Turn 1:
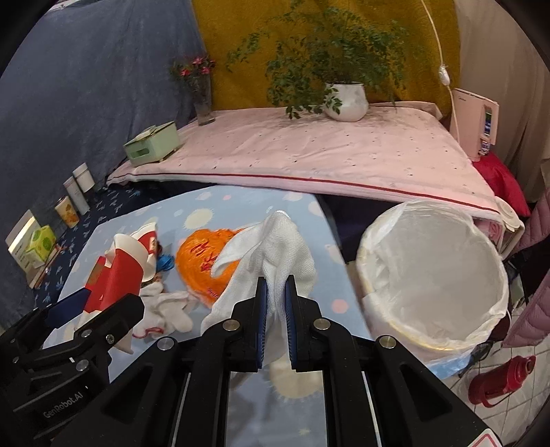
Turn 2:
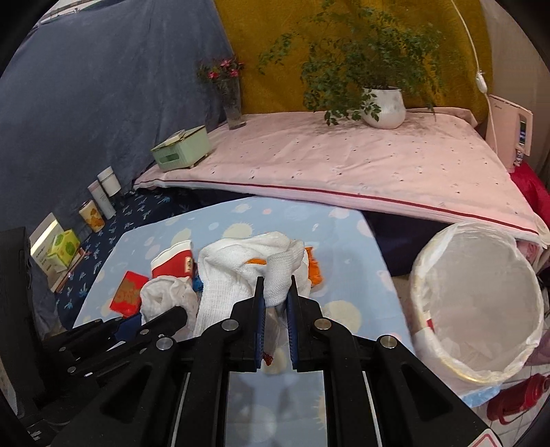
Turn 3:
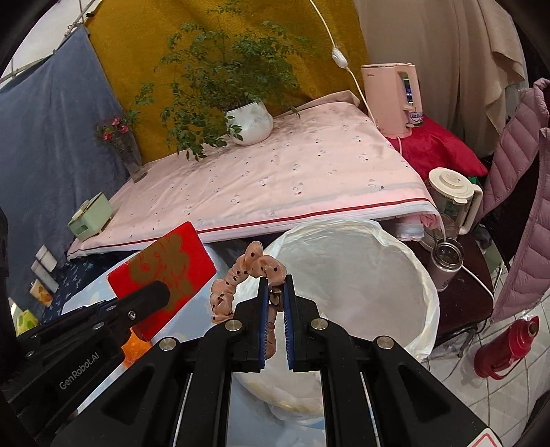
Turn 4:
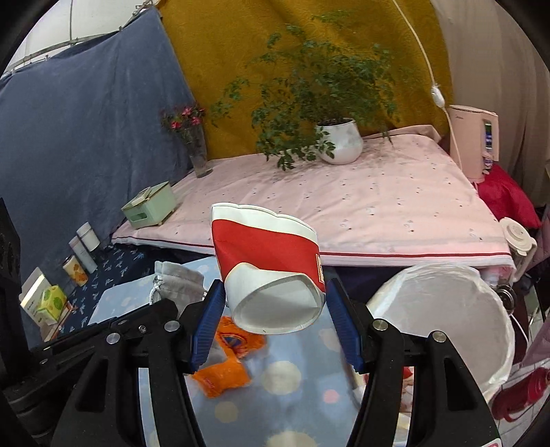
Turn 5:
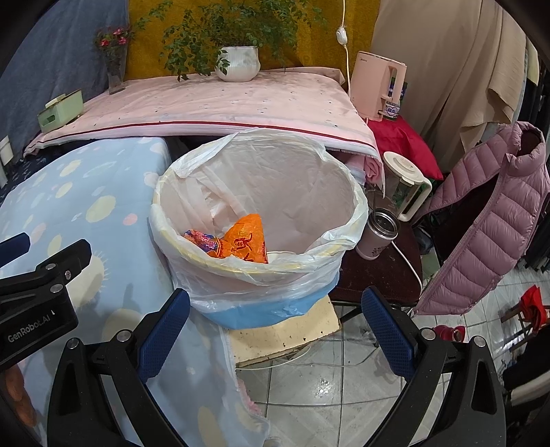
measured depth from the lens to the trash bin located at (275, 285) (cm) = 17.6
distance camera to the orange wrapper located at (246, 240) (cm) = 34.1
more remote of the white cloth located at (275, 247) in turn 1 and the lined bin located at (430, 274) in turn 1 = lined bin
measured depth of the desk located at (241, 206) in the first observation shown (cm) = 41.4
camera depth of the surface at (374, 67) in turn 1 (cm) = 43.0
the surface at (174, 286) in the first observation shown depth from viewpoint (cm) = 29.2
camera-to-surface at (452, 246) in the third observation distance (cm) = 38.3
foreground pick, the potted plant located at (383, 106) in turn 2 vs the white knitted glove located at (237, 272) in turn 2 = white knitted glove
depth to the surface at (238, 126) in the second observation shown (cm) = 101.3
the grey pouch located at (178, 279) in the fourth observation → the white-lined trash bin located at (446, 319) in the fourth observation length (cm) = 43.7
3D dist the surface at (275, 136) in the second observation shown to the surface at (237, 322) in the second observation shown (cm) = 73.8
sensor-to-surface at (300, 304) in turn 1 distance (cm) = 9.0
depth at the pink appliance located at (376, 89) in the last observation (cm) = 52.6
